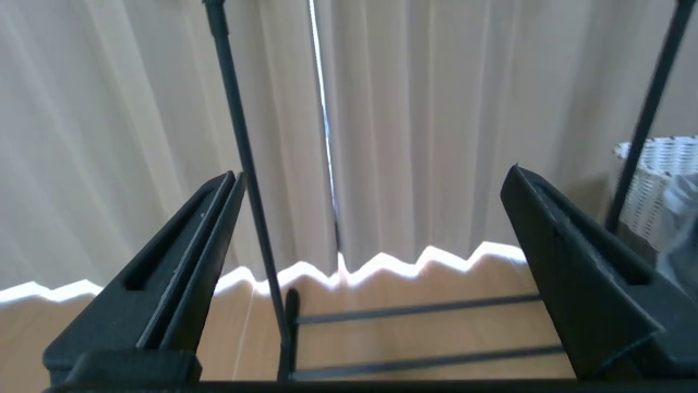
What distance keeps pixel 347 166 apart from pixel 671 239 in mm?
658

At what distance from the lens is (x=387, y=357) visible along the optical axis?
875 millimetres

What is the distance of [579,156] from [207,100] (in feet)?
3.206

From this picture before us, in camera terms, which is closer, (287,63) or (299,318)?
(287,63)

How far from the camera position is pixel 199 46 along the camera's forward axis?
794 millimetres

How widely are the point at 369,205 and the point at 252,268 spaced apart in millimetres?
419

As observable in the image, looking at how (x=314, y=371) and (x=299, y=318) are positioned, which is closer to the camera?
(x=314, y=371)

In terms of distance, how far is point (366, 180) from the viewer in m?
0.990

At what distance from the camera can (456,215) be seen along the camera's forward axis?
103.3 cm

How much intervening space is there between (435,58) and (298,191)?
496mm

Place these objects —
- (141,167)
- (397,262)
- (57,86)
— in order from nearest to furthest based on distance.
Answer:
(57,86)
(141,167)
(397,262)

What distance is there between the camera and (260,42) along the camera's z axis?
2.696 feet

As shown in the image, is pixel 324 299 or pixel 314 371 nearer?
pixel 314 371

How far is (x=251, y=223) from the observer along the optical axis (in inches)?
39.78

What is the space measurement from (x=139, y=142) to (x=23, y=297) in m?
0.733

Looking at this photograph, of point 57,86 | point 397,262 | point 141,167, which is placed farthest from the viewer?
point 397,262

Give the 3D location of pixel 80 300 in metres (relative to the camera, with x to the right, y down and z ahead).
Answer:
(-0.838, 0.343, 1.138)

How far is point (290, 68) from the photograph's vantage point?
0.835m

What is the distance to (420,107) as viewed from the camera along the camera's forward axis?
2.902 feet

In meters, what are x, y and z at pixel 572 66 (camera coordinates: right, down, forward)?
(0.540, -0.300, 0.835)

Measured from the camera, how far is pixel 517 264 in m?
1.092

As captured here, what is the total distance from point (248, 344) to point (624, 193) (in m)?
0.930

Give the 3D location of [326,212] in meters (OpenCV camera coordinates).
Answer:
(-0.046, 0.051, 1.007)
